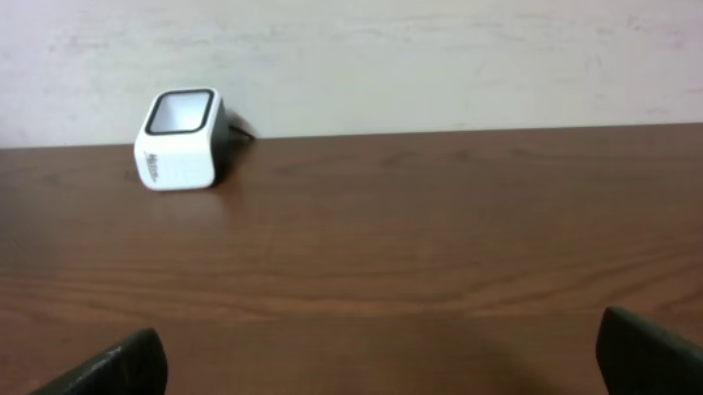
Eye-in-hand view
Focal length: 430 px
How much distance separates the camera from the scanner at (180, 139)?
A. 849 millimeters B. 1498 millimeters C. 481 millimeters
C
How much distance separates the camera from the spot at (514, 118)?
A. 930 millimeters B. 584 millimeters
B
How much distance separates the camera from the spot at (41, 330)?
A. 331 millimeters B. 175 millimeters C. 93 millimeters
A
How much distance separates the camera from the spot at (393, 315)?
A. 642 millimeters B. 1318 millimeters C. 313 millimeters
C
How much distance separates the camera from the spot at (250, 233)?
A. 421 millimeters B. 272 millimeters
A
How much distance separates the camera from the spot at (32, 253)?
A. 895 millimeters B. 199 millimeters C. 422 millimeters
C
